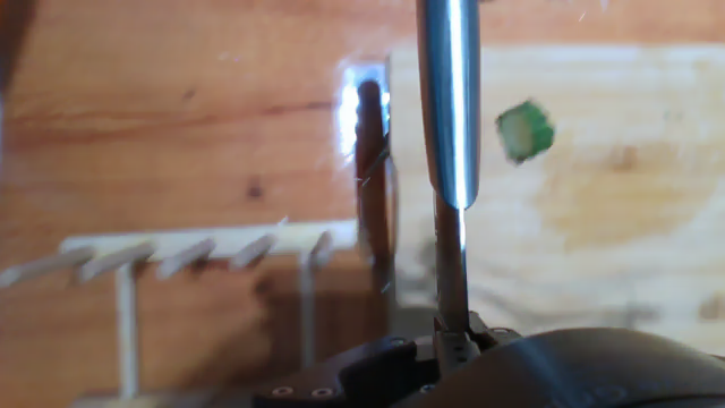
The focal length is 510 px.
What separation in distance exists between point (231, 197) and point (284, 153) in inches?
1.98

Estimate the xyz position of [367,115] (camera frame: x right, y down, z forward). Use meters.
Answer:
(-0.002, -0.067, 0.377)

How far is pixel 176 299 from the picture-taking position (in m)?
0.369

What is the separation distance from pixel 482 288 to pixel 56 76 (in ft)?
1.111

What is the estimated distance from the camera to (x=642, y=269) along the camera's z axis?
14.55 inches

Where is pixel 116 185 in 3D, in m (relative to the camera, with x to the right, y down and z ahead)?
(-0.182, -0.015, 0.369)

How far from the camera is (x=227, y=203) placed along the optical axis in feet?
1.221

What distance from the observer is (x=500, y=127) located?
1.200ft

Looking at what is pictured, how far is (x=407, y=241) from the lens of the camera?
0.362m

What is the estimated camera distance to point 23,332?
1.195 ft

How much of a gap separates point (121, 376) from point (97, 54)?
9.07 inches

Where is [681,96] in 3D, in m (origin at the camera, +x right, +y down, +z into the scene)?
(0.228, -0.080, 0.376)

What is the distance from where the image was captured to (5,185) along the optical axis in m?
0.365

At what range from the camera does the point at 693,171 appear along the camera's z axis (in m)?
0.373

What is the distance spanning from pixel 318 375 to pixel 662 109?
0.357 m

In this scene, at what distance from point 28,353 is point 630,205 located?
442mm

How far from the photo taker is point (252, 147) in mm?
373

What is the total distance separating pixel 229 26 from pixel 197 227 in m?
0.147
